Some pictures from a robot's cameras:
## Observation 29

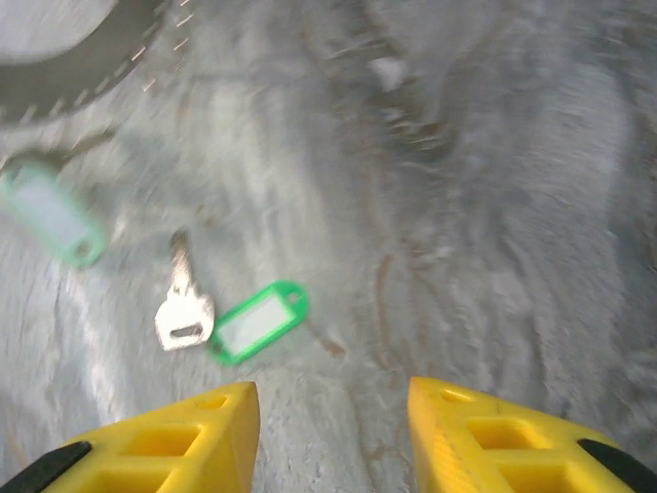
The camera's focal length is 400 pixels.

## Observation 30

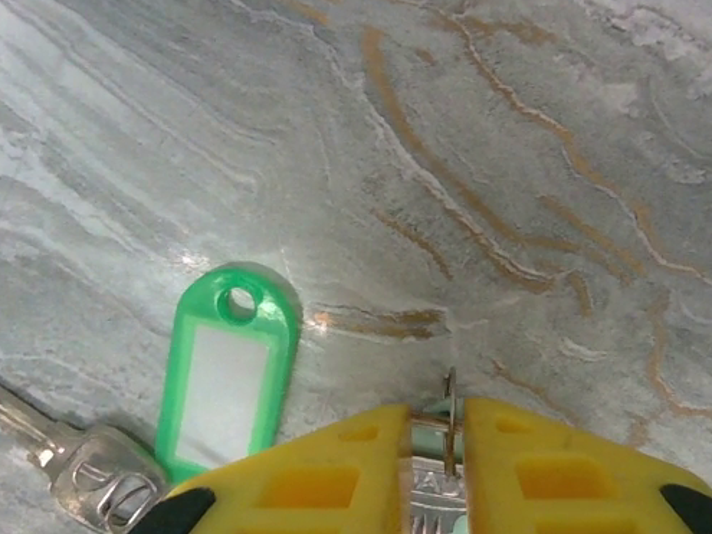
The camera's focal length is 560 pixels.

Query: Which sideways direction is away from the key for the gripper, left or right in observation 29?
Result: right
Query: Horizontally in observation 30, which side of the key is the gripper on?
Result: right
